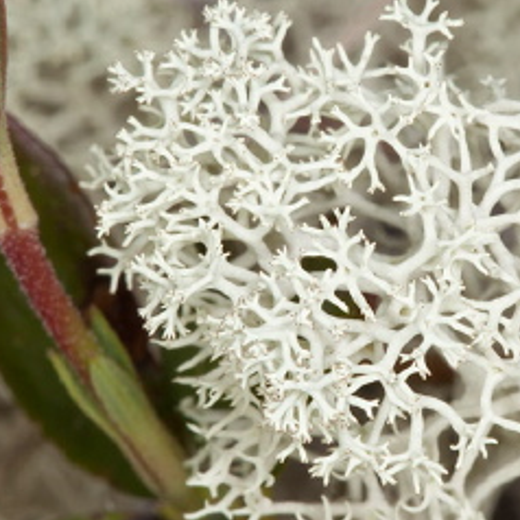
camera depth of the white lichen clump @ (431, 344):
0.136 m.
